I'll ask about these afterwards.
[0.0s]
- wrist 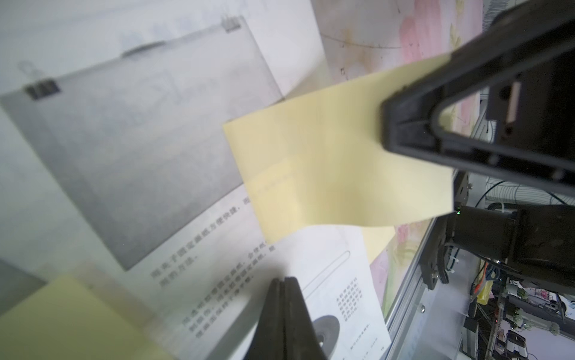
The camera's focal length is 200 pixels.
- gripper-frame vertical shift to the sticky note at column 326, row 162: Up: 5.5 cm.
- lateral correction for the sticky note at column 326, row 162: Right: 1.8 cm.
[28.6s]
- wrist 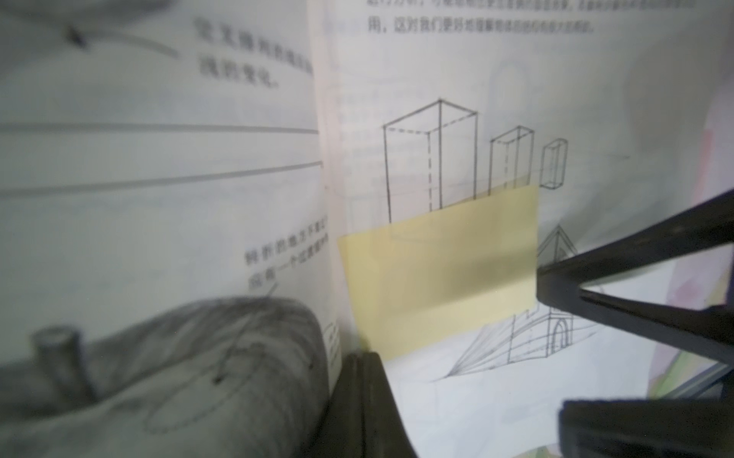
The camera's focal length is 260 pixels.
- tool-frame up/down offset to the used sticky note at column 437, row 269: Up: 2.9 cm.
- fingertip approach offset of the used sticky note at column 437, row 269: 1.8 cm.
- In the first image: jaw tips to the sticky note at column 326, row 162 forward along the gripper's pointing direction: 1.6 cm.
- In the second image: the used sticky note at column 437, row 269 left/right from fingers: Right: 2.8 cm.
